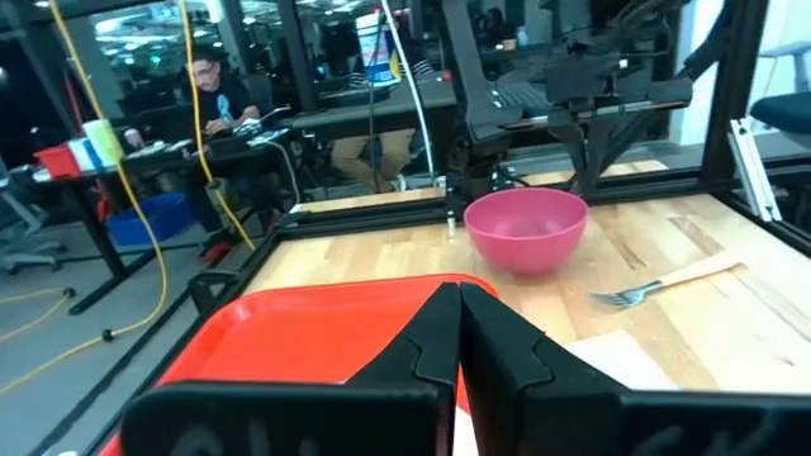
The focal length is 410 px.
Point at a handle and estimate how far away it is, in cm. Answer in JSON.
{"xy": [722, 261], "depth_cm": 47.5}
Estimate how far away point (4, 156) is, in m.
3.235
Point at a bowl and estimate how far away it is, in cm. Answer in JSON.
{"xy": [525, 222], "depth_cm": 57.2}
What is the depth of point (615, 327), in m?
0.416
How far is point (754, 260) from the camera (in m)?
0.473
